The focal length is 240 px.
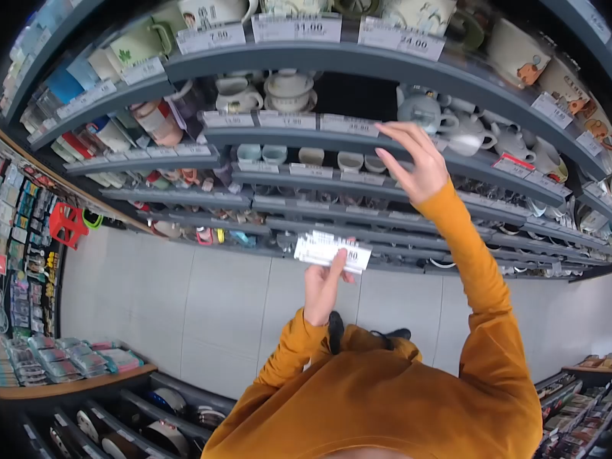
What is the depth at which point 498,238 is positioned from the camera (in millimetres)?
696

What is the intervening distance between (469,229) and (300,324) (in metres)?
0.292

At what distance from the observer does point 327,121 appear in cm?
36.0

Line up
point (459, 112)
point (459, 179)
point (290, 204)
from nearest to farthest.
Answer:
point (459, 112), point (459, 179), point (290, 204)

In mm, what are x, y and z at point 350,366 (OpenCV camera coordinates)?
(75, 239, 354)

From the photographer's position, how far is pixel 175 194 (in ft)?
2.519

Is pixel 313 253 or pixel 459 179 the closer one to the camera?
pixel 313 253

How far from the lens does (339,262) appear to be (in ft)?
1.138

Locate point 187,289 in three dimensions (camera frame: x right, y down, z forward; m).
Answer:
(-0.881, 0.438, 1.543)

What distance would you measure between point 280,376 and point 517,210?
0.738 metres

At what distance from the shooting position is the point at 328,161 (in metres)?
0.532

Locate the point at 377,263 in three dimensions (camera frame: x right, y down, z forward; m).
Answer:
(0.426, 0.206, 1.355)

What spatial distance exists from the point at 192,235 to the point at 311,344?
1401 millimetres

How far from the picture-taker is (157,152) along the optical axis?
0.500m

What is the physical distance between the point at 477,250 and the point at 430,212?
0.096 meters

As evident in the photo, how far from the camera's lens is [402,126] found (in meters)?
0.272

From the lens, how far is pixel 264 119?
1.220 feet

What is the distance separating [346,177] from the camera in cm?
52.8

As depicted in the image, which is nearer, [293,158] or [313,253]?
[313,253]

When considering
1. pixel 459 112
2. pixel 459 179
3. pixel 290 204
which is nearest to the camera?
pixel 459 112

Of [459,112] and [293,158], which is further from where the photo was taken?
[293,158]

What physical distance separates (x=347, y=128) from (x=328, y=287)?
0.856ft

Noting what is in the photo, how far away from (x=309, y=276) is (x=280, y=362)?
0.170 m
